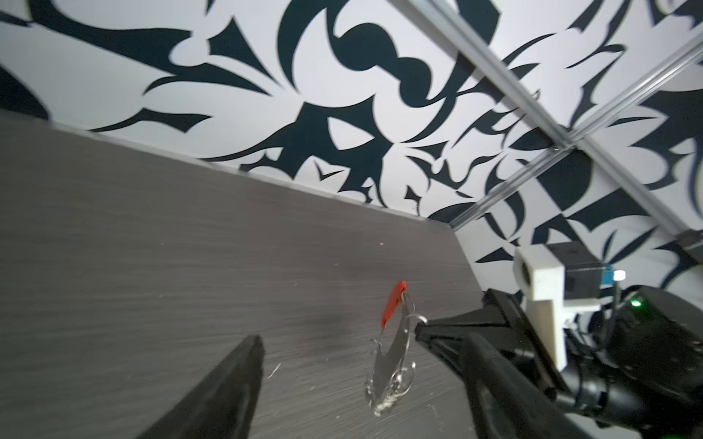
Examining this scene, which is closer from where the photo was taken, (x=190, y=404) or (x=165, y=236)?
(x=190, y=404)

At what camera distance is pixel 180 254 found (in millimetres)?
357

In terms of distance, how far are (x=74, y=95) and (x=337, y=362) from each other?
1.805ft

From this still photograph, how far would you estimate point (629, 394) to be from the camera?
201mm

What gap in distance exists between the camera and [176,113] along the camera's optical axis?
417 mm

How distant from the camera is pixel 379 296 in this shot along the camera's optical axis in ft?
1.742

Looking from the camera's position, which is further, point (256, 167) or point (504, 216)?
point (504, 216)

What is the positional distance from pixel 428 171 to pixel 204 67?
0.555 m

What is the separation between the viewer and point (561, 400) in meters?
0.172

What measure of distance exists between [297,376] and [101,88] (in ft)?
1.609

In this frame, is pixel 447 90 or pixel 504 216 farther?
pixel 504 216

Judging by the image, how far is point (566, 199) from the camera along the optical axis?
2.337 ft

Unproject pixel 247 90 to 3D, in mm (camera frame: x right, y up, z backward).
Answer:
(-193, 190, -419)

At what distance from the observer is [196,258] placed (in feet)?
1.204

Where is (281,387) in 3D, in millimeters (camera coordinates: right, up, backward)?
(-110, -230, -338)

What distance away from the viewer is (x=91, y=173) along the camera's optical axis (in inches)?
13.72

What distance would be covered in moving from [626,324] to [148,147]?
662 millimetres
